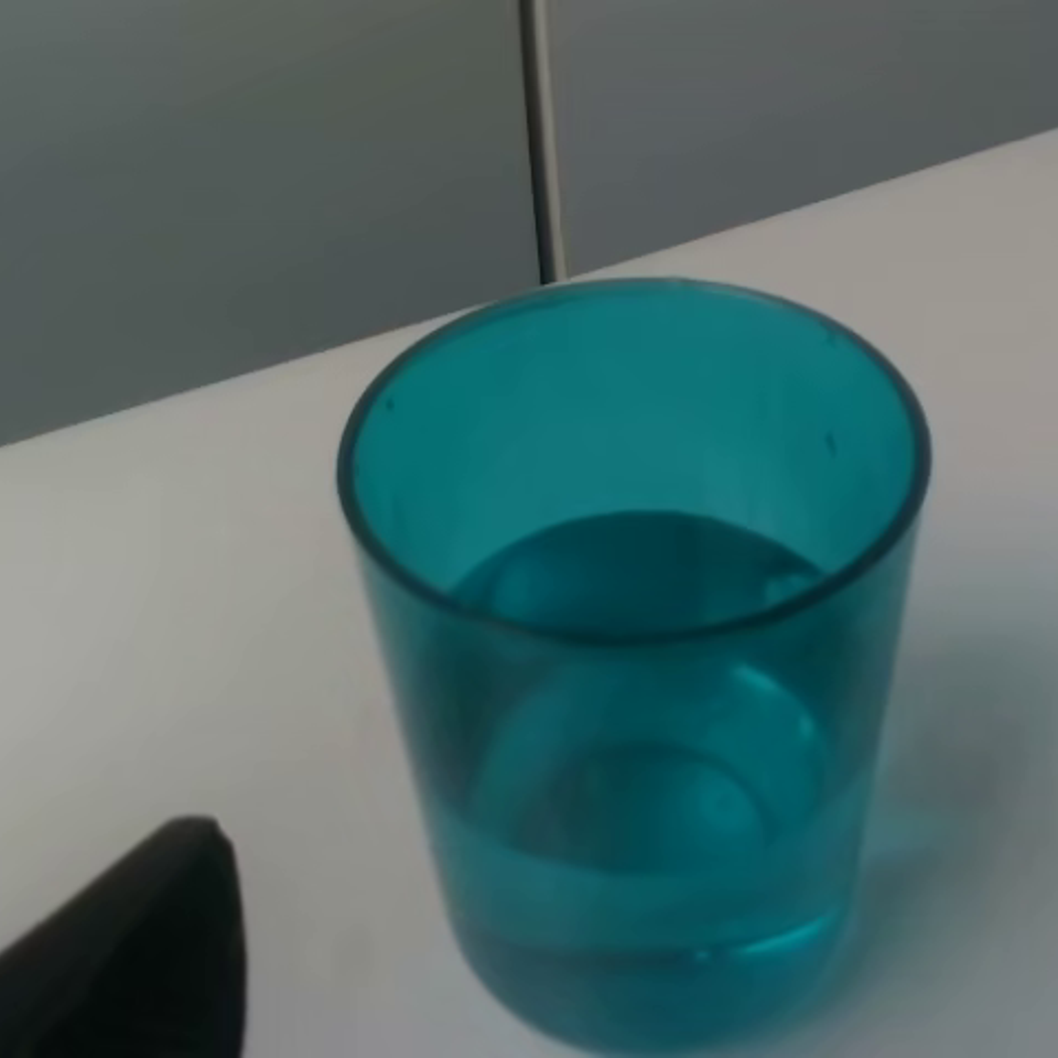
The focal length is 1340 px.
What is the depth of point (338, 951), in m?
0.212
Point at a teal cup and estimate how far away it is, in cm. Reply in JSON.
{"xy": [640, 664], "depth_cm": 14.4}
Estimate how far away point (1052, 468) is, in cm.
29.9
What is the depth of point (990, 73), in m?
0.525
